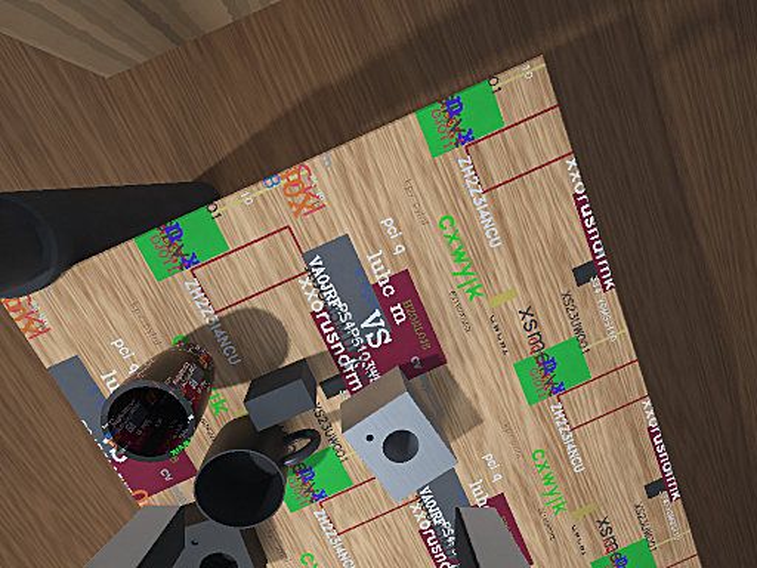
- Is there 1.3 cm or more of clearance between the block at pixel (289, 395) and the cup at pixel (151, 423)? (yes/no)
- yes
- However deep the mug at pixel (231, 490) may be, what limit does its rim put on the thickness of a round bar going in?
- 7.7 cm
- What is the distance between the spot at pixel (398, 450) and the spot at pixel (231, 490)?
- 17.1 cm
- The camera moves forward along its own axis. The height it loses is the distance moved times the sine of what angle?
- 76 degrees
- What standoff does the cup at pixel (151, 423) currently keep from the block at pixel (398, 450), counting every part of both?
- 11.9 cm
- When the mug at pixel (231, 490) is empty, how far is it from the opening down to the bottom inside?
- 6.2 cm
